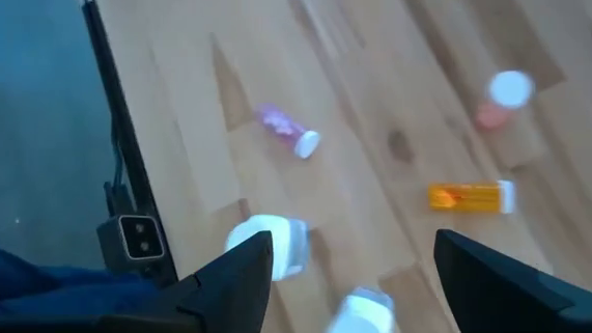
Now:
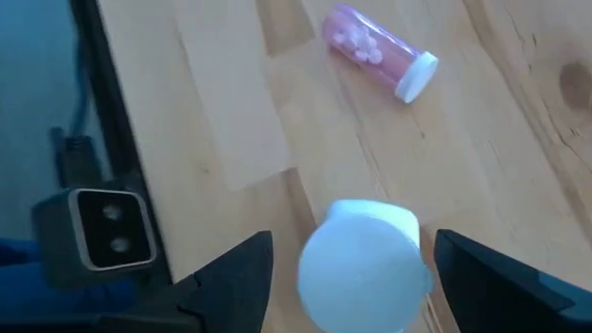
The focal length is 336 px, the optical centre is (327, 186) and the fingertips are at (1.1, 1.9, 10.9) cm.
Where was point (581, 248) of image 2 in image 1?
[401, 238]
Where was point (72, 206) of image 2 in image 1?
[119, 226]
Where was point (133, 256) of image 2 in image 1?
[152, 252]
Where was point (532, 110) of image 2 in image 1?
[374, 160]
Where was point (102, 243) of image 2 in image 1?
[135, 246]
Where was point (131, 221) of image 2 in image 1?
[149, 232]
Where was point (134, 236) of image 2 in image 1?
[151, 241]
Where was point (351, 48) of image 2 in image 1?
[274, 126]
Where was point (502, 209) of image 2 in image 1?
[358, 218]
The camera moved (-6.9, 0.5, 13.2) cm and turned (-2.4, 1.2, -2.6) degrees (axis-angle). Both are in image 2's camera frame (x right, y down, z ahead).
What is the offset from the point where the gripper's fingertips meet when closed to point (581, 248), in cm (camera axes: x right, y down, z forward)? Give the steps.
Same point in image 1: (401, 238)
Lens distortion: small
Corrected for the turn = (401, 238) rotated by (2.4, -1.2, 2.6) degrees = (391, 227)
Disparity in x = 391 − 581 = -190 px
Pixels from centre = 391 − 327 = 64 px
Depth = (focal length × move right − pixels from centre × move ahead) ÷ disparity = (336 × (-6.9) − 64 × 13.2) ÷ (-190) = (-2318.4 − 844.8) ÷ (-190) = -3163.2 ÷ (-190) = 16.6 cm
Right of the camera ≈ 12.7 cm
Down from the camera ≈ 3.1 cm
From the fingertips = (right, down, depth) − fingertips = (12.7, 3.1, 16.6) − (1.1, 1.9, 10.9) = (11.6, 1.2, 5.7) cm
Is that point where the fingertips would close? no
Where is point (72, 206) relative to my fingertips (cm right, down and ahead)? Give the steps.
Same point in image 1: (119, 226)
Lens distortion: small
Corrected for the turn = (119, 226) rotated by (2.4, -1.2, 2.6) degrees = (109, 203)
Disparity in x = 109 − 72 = 37 px
Pixels from centre = 109 − 327 = -218 px
Depth = (focal length × move right − pixels from centre × move ahead) ÷ disparity = (336 × (-6.9) − (-218) × 13.2) ÷ 37 = (-2318.4 − (-2877.6)) ÷ 37 = 559.2 ÷ 37 = 15.1 cm
Right of the camera ≈ -11.6 cm
Down from the camera ≈ 1.0 cm
From the fingertips = (right, down, depth) − fingertips = (-11.6, 1.0, 15.1) − (1.1, 1.9, 10.9) = (-12.7, -0.9, 4.2) cm
Is that point where the fingertips would close? no
